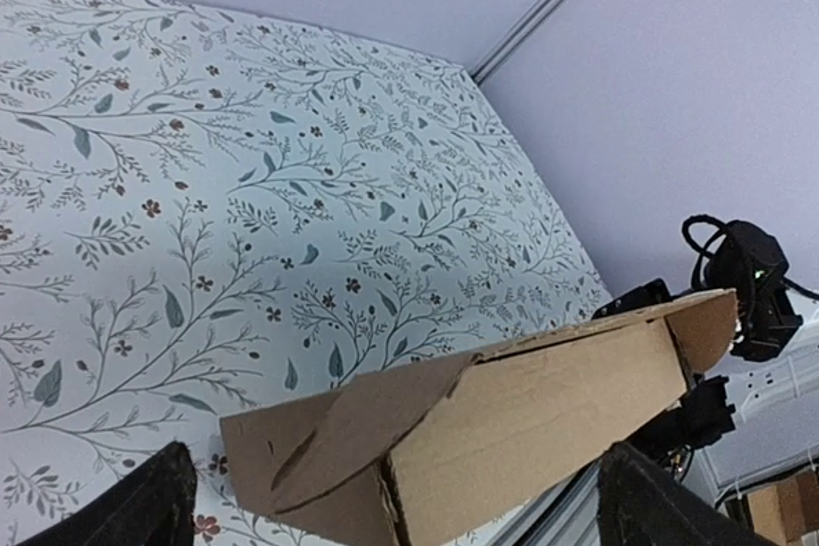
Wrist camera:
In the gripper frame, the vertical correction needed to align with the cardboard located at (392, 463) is 4 centimetres down.
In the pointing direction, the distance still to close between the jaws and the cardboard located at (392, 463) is 3 centimetres.
